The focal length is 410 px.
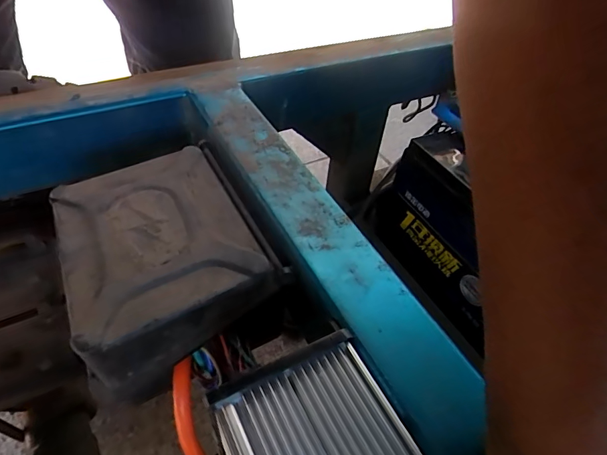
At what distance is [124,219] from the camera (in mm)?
275

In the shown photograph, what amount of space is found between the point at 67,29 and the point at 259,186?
492mm

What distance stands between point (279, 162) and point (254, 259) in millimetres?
92

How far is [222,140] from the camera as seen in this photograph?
32.6 cm

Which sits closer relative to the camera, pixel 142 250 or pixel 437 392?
pixel 437 392

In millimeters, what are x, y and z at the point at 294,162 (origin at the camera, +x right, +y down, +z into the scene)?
(-7, -49, 309)

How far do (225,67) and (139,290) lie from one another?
260 millimetres

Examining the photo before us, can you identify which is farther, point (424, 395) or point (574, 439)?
point (424, 395)

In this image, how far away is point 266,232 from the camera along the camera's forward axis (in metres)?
0.27

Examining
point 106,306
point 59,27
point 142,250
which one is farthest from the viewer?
point 59,27

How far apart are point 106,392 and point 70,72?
567mm

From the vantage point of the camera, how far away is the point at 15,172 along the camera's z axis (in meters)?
0.35

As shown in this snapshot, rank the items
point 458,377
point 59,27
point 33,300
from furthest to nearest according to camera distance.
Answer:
point 59,27, point 33,300, point 458,377

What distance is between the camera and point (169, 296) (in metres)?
0.23

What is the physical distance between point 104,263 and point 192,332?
2.75 inches

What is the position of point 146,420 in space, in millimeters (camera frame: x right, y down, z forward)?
(-260, 321, 674)

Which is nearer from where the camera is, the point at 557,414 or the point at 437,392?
the point at 557,414

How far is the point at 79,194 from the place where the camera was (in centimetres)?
29.0

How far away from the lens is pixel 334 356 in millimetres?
196

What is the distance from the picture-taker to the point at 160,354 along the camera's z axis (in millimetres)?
240

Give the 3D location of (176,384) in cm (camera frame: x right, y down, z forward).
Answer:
(-7.9, 9.7, 25.1)

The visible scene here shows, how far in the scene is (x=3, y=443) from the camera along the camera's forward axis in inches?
25.48

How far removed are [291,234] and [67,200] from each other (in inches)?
6.42
